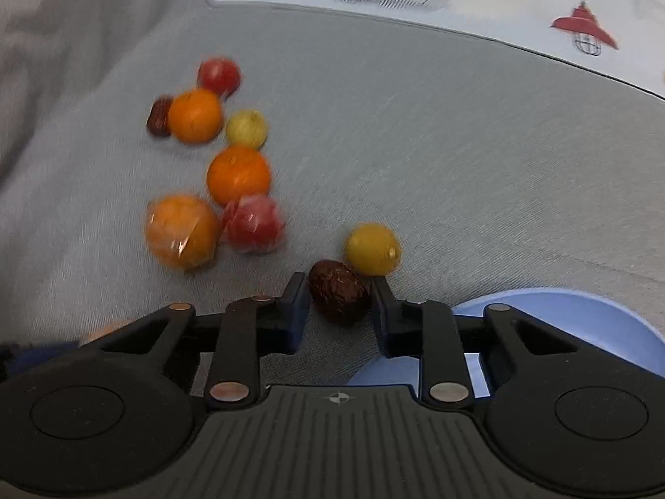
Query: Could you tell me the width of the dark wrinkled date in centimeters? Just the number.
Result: 3.2
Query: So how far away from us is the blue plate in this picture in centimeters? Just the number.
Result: 13.4
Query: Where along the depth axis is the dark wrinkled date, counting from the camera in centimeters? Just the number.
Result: 15.2
